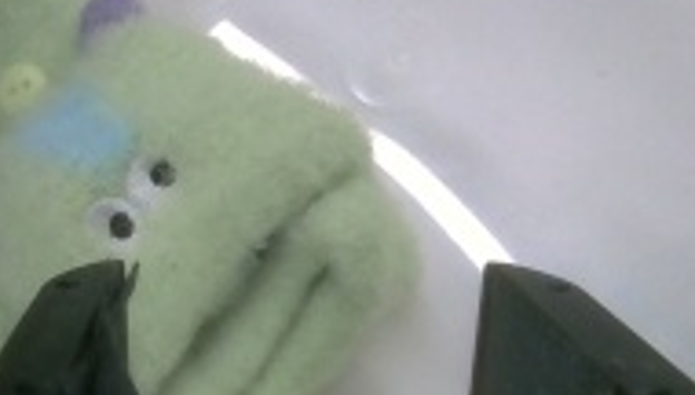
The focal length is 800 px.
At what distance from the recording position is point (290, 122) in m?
0.136

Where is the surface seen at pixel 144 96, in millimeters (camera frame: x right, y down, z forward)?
(-36, -18, 140)

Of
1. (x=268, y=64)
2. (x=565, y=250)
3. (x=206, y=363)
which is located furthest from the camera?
(x=268, y=64)

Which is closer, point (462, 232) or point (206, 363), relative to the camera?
point (206, 363)

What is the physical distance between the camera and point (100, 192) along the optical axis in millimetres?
132

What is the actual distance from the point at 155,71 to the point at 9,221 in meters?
0.038

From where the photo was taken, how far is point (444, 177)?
0.608 ft

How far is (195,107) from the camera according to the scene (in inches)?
5.43

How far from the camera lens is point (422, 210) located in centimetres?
18.3

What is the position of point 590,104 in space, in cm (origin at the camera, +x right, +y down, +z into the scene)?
(5.3, -2.0, 18.8)

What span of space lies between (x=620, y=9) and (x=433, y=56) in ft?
0.139

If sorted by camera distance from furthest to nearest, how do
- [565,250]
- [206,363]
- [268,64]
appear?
[268,64]
[565,250]
[206,363]

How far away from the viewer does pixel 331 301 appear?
0.136 metres

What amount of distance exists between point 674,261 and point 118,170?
0.115 meters

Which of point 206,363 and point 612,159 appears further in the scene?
point 612,159

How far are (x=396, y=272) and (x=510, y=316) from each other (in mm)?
46

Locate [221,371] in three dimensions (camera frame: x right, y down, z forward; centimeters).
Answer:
(-2.1, 2.9, 13.0)

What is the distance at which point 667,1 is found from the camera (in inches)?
7.68

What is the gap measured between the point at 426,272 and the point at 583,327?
9.3 cm

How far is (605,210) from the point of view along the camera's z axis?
0.591 feet

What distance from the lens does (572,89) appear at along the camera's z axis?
7.47 inches

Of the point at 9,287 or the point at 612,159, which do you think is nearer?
the point at 9,287

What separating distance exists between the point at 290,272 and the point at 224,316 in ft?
0.044
